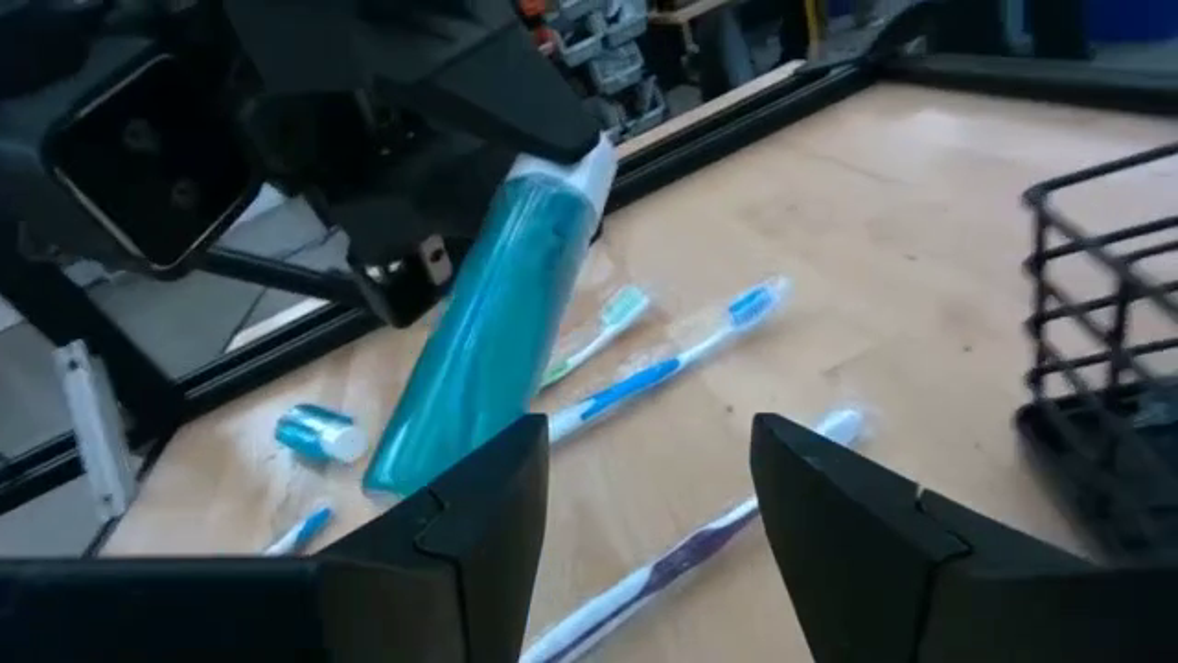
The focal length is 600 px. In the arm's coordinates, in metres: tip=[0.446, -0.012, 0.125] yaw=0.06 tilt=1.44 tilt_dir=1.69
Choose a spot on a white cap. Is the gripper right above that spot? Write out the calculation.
White cap: at (586, 175)
Going straight down, the gripper lands: below the image
Gap right in the image ≈ 0.003 m
Gap up in the image ≈ 0.039 m
Image right, in the arm's axes = (cos(yaw), sin(yaw)) = (cos(0.06), sin(0.06)) = (0.998, 0.060)
Image up, in the arm's axes = (-sin(yaw), cos(yaw)) = (-0.060, 0.998)
Move = gap right * image right + gap up * image up = 0.003 * (0.998, 0.060) + 0.039 * (-0.060, 0.998) = (0.001, 0.039) m
New position = tip + move = (0.446, -0.012) + (0.001, 0.039) = (0.447, 0.027) m
Length of the move = sqrt(0.001^2 + 0.039^2) = 0.039 m
Lined up (within 0.02 m)? 0.039 >= 0.02, so no
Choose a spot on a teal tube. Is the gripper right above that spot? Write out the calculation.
Teal tube: at (472, 385)
Going straight down, the gripper lands: below the image
Gap right in the image ≈ -0.023 m
Gap up in the image ≈ -0.003 m
Image right, in the arm's axes = (cos(yaw), sin(yaw)) = (cos(0.06), sin(0.06)) = (0.998, 0.060)
Image up, in the arm's axes = (-sin(yaw), cos(yaw)) = (-0.060, 0.998)
Move = gap right * image right + gap up * image up = -0.023 * (0.998, 0.060) + (-0.003) * (-0.060, 0.998) = (-0.023, -0.004) m
New position = tip + move = (0.446, -0.012) + (-0.023, -0.004) = (0.423, -0.016) m
Length of the move = sqrt((-0.023)^2 + (-0.004)^2) = 0.023 m
Lined up (within 0.02 m)? 0.023 >= 0.02, so no
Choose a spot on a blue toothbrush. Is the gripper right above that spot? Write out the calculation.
Blue toothbrush: at (750, 310)
Going straight down, the gripper lands: below the image
Gap right in the image ≈ 0.038 m
Gap up in the image ≈ 0.199 m
Image right, in the arm's axes = (cos(yaw), sin(yaw)) = (cos(0.06), sin(0.06)) = (0.998, 0.060)
Image up, in the arm's axes = (-sin(yaw), cos(yaw)) = (-0.060, 0.998)
Move = gap right * image right + gap up * image up = 0.038 * (0.998, 0.060) + 0.199 * (-0.060, 0.998) = (0.026, 0.201) m
New position = tip + move = (0.446, -0.012) + (0.026, 0.201) = (0.472, 0.189) m
Length of the move = sqrt(0.026^2 + 0.201^2) = 0.203 m
Lined up (within 0.02 m)? 0.203 >= 0.02, so no
